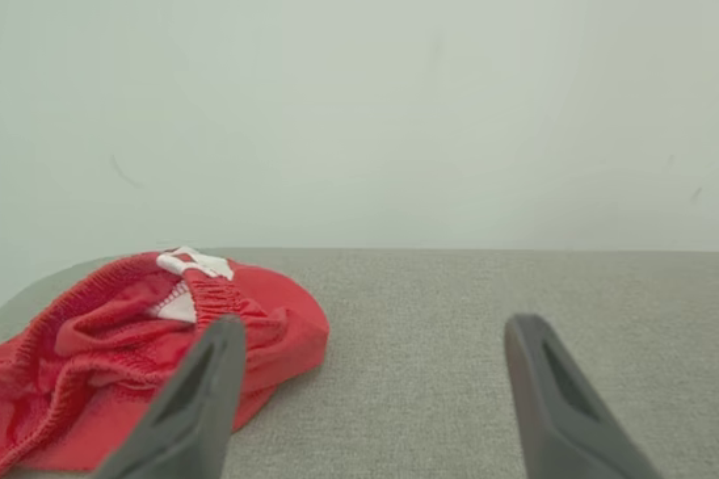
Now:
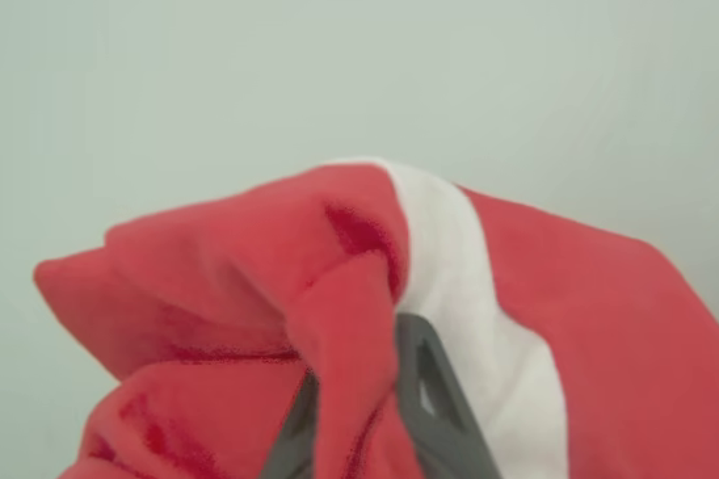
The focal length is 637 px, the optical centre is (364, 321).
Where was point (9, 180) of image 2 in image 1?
[5, 61]
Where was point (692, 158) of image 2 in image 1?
[463, 90]
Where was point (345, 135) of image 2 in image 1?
[244, 51]
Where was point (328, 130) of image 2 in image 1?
[233, 46]
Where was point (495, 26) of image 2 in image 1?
out of view
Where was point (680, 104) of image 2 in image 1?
[453, 51]
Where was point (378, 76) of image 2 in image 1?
[267, 12]
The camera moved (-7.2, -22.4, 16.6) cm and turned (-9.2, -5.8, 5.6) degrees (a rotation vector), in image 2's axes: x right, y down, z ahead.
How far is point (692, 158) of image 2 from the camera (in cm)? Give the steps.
In image 1: (463, 90)
Lens distortion: small
Corrected for the turn = (463, 90) rotated by (9.2, 5.8, -5.6) degrees = (510, -53)
Shift in y = -53 − 158 = -211 px
Pixels from centre = -53 − 321 = -374 px
Depth = (focal length × move down − pixels from centre × move ahead) ÷ shift = (637 × (-22.4) − (-374) × 16.6) ÷ (-211) = (-14268.8 − (-6208.4)) ÷ (-211) = -8060.4 ÷ (-211) = 38.2 cm
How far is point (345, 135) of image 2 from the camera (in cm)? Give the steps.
In image 1: (244, 51)
Lens distortion: small
Corrected for the turn = (244, 51) rotated by (9.2, 5.8, -5.6) degrees = (270, -62)
Shift in y = -62 − 135 = -197 px
Pixels from centre = -62 − 321 = -383 px
Depth = (focal length × move down − pixels from centre × move ahead) ÷ shift = (637 × (-22.4) − (-383) × 16.6) ÷ (-197) = (-14268.8 − (-6357.8)) ÷ (-197) = -7911 ÷ (-197) = 40.2 cm
